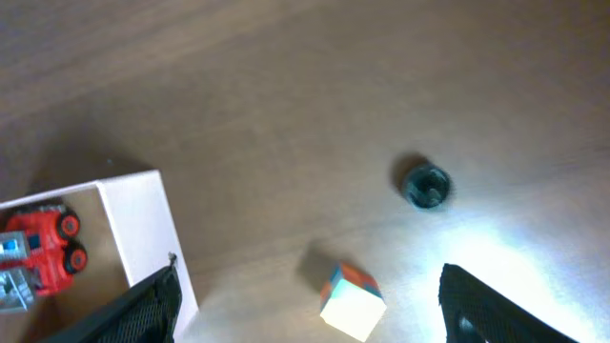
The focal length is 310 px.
If I'm looking through this camera, how far away is the spot at [609, 97]?
A) 67 cm
B) 34 cm
B)
In this photo, does the spot at [508, 193] lie less than 30 cm from the point the shot was taken from?
A) Yes
B) No
B)
I'd like the distance from the camera to the spot at [588, 308].
A) 118 cm
B) 36 cm
C) 54 cm
D) 79 cm
B)
camera to the spot at [509, 187] distance pls
A) 35 cm
B) 8 cm
C) 74 cm
D) 17 cm
A)
depth from camera for the spot at [350, 308]
A) 11 cm
B) 19 cm
C) 32 cm
C)
